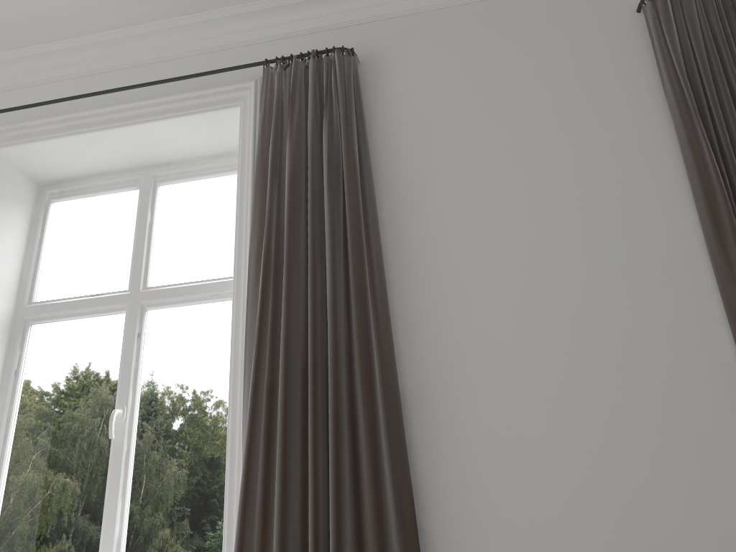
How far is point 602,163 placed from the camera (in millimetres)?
2125

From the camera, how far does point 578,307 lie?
1.95 meters

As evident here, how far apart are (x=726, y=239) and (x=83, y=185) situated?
2628 millimetres

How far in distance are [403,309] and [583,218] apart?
65 centimetres

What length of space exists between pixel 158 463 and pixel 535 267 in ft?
5.09

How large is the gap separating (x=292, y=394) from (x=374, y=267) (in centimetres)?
49

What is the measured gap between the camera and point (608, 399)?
1828 mm

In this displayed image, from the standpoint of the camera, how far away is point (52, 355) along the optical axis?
266 centimetres

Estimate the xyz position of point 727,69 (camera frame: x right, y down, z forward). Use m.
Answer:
(1.18, -0.68, 2.09)

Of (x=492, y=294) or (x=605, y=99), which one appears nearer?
(x=492, y=294)

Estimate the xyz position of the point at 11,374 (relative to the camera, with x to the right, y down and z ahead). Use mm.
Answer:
(-1470, 407, 2626)

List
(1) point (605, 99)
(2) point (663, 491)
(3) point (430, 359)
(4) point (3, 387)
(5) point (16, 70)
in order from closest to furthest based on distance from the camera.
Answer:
1. (2) point (663, 491)
2. (3) point (430, 359)
3. (1) point (605, 99)
4. (4) point (3, 387)
5. (5) point (16, 70)

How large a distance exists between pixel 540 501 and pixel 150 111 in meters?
2.09

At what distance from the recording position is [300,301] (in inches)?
79.3

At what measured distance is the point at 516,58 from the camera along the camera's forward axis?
236cm

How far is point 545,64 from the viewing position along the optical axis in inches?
91.5

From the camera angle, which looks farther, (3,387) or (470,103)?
(3,387)

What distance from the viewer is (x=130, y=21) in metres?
2.68

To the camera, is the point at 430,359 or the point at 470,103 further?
the point at 470,103

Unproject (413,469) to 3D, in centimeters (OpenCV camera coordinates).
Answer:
(13, 56, 186)

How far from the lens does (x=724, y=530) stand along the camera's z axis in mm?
1647

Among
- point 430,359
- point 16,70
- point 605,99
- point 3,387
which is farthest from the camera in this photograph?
point 16,70

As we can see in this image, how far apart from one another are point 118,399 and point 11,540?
0.63 m
